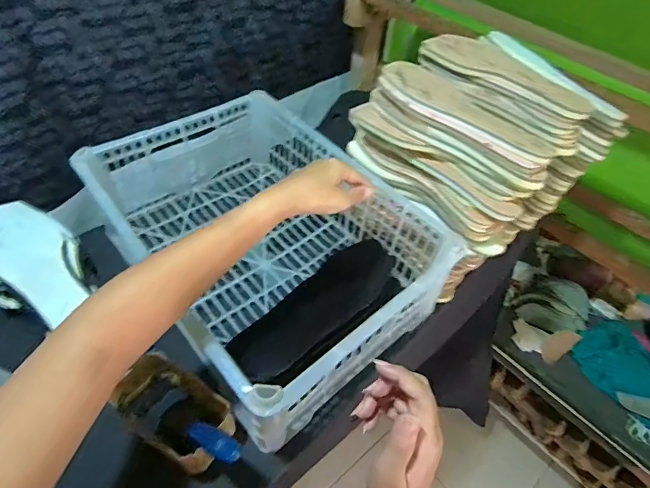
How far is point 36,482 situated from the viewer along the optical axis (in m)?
0.23

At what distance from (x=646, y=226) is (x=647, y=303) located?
23.0cm

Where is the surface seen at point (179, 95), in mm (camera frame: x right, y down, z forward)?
(-294, -298, 796)

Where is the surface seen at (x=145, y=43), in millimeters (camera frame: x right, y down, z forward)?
(-314, -351, 693)

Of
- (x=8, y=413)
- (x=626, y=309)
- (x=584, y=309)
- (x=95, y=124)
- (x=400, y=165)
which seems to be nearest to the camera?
(x=8, y=413)

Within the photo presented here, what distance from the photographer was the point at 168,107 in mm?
794

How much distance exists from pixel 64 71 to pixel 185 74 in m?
0.21

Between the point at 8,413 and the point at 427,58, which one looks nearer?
the point at 8,413

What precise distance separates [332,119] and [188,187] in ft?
1.52

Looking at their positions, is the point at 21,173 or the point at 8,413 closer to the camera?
the point at 8,413

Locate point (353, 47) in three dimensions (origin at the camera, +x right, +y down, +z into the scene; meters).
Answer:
(0.075, -0.511, 1.030)

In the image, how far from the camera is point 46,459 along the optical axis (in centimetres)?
23.7

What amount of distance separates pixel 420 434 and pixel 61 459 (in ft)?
0.77

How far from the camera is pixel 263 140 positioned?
0.75 metres

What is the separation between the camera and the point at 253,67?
885 mm

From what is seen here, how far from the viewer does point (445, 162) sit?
0.50 meters

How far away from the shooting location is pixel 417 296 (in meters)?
0.51

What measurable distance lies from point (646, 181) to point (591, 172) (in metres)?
0.15

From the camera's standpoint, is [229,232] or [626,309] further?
[626,309]

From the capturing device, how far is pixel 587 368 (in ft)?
2.69

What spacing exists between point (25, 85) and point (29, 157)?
0.11 metres

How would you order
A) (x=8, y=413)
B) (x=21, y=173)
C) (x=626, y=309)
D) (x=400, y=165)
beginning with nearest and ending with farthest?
1. (x=8, y=413)
2. (x=400, y=165)
3. (x=21, y=173)
4. (x=626, y=309)

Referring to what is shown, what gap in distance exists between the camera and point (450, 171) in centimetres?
50.1
